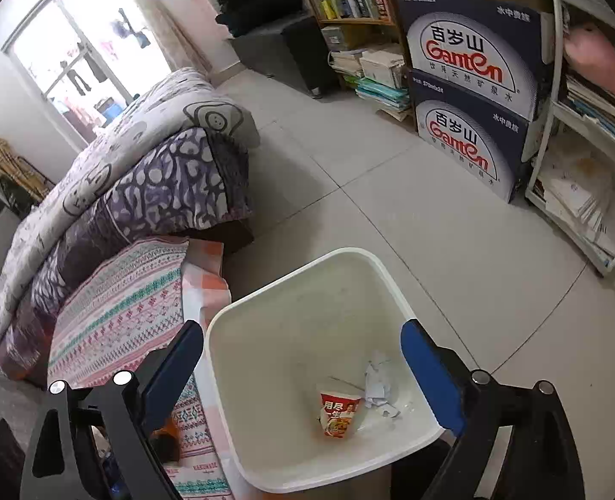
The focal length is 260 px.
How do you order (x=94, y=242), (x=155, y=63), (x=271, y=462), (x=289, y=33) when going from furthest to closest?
(x=155, y=63), (x=289, y=33), (x=94, y=242), (x=271, y=462)

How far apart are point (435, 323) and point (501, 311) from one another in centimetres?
15.0

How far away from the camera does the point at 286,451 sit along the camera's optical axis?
0.27 meters

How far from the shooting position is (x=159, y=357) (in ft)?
0.27

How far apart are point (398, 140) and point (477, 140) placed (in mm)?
304

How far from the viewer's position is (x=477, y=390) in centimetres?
6.1

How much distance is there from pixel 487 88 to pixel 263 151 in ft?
2.68

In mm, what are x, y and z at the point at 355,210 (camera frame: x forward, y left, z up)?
(668, -123, 103)

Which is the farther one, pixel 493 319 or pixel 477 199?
pixel 477 199

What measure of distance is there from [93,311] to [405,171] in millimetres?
852

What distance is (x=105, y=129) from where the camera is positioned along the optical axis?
1.17 metres

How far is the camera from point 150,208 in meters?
0.48

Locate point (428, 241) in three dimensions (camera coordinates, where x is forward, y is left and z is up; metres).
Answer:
(0.553, -0.273, 0.019)

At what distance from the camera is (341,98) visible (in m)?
1.02

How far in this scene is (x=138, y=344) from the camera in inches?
12.88

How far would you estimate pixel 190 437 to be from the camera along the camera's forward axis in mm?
227

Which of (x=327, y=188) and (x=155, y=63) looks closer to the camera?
(x=327, y=188)
